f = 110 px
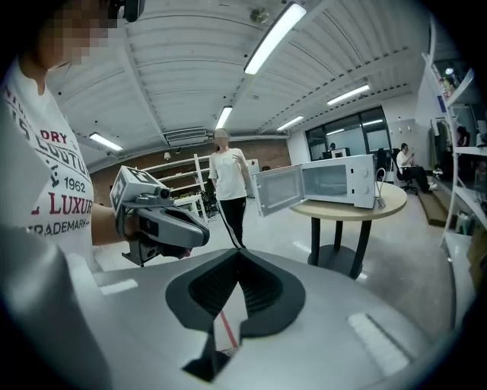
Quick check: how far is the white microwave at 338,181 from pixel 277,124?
about 16 ft
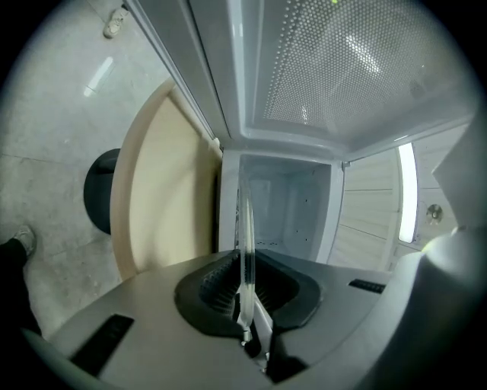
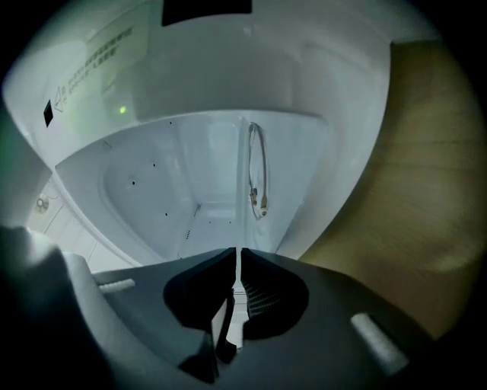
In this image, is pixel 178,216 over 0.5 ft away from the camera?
yes
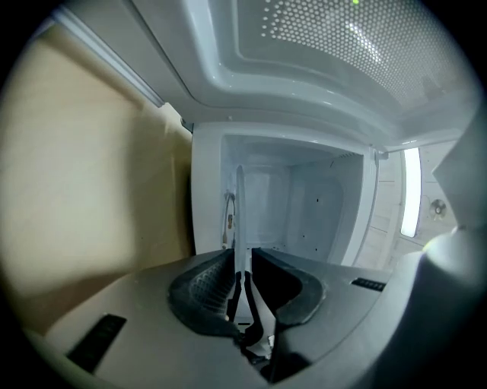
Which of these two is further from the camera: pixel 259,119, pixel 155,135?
pixel 259,119
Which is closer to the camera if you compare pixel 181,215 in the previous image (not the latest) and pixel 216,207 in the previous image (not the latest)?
pixel 181,215 in the previous image (not the latest)
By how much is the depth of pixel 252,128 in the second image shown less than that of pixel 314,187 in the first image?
2 ft
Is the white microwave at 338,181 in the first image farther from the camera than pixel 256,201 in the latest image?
yes
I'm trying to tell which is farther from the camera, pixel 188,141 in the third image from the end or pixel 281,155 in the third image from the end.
pixel 281,155 in the third image from the end
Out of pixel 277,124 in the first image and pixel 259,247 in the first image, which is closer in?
pixel 259,247 in the first image
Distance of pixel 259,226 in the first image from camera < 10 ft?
yes
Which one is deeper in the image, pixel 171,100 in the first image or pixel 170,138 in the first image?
pixel 170,138 in the first image
